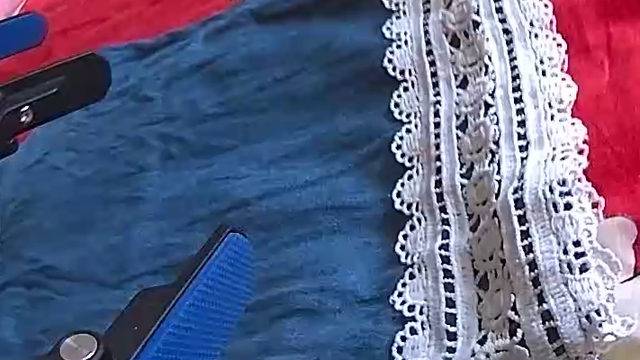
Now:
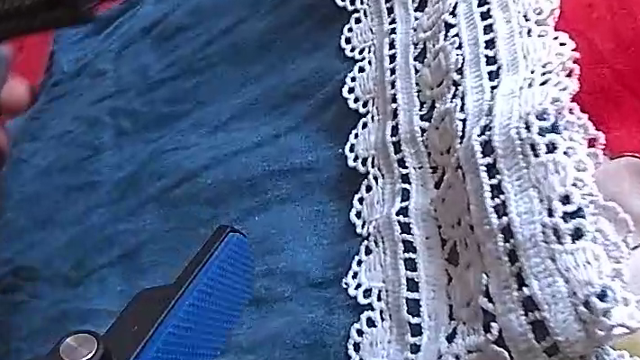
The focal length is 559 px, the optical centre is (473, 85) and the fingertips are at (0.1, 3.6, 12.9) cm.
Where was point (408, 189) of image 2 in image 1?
[448, 230]
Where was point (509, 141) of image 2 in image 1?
[536, 200]
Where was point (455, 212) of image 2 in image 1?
[489, 250]
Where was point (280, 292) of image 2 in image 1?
[330, 305]
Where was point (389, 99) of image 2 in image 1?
[433, 158]
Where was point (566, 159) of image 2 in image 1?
[578, 215]
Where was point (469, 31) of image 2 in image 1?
[505, 111]
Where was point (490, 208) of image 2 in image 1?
[519, 247]
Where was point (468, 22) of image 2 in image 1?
[504, 104]
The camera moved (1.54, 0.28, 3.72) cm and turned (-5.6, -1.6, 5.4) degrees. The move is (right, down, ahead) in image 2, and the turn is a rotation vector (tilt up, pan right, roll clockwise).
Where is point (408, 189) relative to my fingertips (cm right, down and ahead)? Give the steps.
In image 1: (448, 230)
Lens distortion: small
Corrected for the turn = (448, 230) rotated by (5.6, 1.6, -5.4) degrees = (475, 174)
Shift in x = 475 − 408 = 67 px
Pixels from centre = 475 − 473 = 2 px
Depth = (focal length × move right − pixels from centre × move ahead) / shift = (559 × 1.54 − 2 × 3.72) / 67 = (860.86 − 7.44) / 67 = 853.42 / 67 = 12.7 cm
Right of the camera = (x − centre x) × depth / focal length = (408 − 473) × 12.7 / 559 = -1.5 cm
Down from the camera = (y − centre y) × depth / focal length = (189 − 85) × 12.7 / 559 = 2.4 cm
From the fingertips = (right, down, depth) − fingertips = (-1.5, 2.4, 12.7) − (0.1, 3.6, 12.9) = (-1.6, -1.2, -0.2) cm
Between the fingers? maybe
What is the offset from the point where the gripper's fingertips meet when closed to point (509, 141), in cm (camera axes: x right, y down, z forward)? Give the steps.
In image 1: (536, 200)
Lens distortion: small
Corrected for the turn = (536, 200) rotated by (5.6, 1.6, -5.4) degrees = (559, 137)
Shift in x = 559 − 509 = 50 px
Pixels from centre = 559 − 473 = 86 px
Depth = (focal length × move right − pixels from centre × move ahead) / shift = (559 × 1.54 − 86 × 3.72) / 50 = (860.86 − 319.92) / 50 = 540.94 / 50 = 10.8 cm
Right of the camera = (x − centre x) × depth / focal length = (509 − 473) × 10.8 / 559 = 0.7 cm
Down from the camera = (y − centre y) × depth / focal length = (141 − 85) × 10.8 / 559 = 1.1 cm
From the fingertips = (right, down, depth) − fingertips = (0.7, 1.1, 10.8) − (0.1, 3.6, 12.9) = (0.6, -2.5, -2.1) cm
Between the fingers? no
